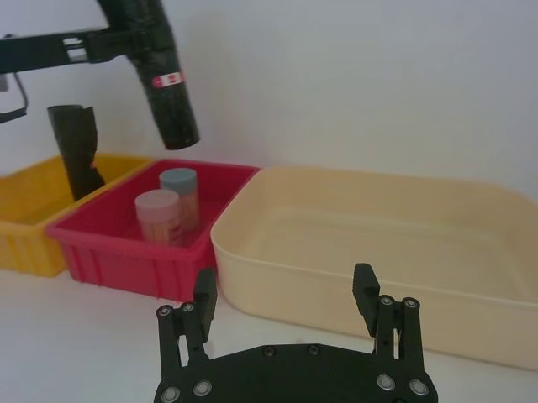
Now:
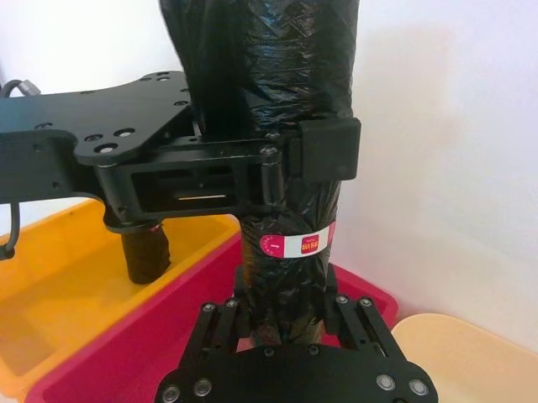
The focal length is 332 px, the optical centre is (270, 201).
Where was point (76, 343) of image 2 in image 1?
[63, 215]
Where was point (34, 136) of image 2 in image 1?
[65, 36]
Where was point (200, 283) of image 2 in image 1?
[133, 192]
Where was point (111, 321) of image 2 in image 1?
[82, 205]
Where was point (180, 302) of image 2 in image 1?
[123, 202]
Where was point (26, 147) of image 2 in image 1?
[62, 41]
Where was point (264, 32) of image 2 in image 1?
out of view
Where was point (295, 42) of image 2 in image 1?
out of view
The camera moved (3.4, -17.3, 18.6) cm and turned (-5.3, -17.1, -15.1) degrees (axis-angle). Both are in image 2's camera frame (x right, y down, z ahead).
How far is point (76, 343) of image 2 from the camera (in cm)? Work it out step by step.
Match in image 1: (63, 215)
Lens distortion: small
Without the rotation = (63, 215) rotated by (5.3, 17.1, 15.1) degrees = (187, 148)
Parallax in y = 148 − 343 = -195 px
Pixels from centre = 148 − 201 = -53 px
Depth = (focal length × move down − pixels from centre × move ahead) ÷ parallax = (332 × (-17.3) − (-53) × 18.6) ÷ (-195) = (-5743.6 − (-985.8)) ÷ (-195) = -4757.8 ÷ (-195) = 24.4 cm
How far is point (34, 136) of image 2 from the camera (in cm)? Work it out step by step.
Match in image 1: (65, 36)
Lens distortion: small
Without the rotation = (65, 36) rotated by (5.3, 17.1, 15.1) degrees = (224, -17)
Parallax in x = 224 − 34 = 190 px
Pixels from centre = 224 − 270 = -46 px
Depth = (focal length × move right − pixels from centre × move ahead) ÷ parallax = (332 × 3.4 − (-46) × 18.6) ÷ 190 = (1128.8 − (-855.6)) ÷ 190 = 1984.4 ÷ 190 = 10.4 cm
